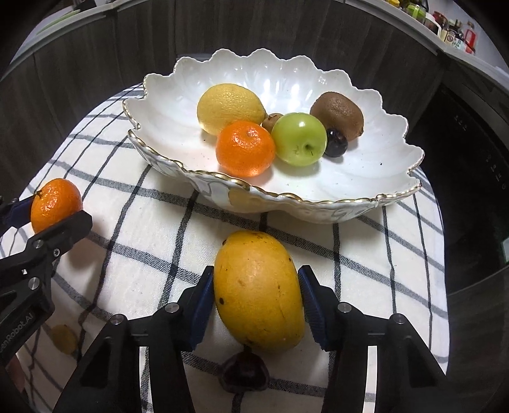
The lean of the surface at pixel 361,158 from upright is 60°.
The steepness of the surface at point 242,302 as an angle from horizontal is 24°.
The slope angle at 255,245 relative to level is 19°.
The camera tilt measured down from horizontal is 56°.
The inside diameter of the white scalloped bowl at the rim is 10.5 inches.
